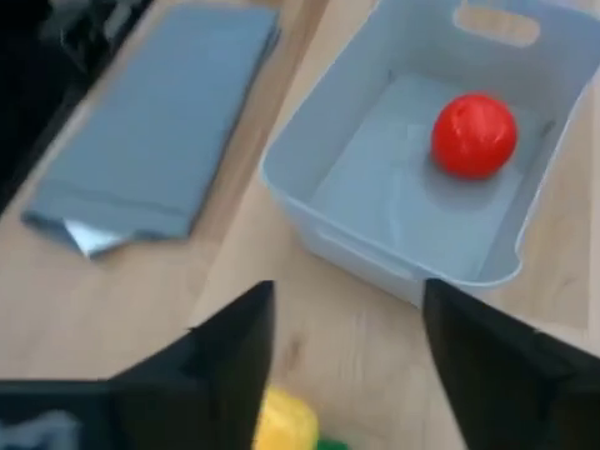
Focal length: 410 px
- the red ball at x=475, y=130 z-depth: 24.8 cm
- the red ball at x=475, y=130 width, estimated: 4.9 cm
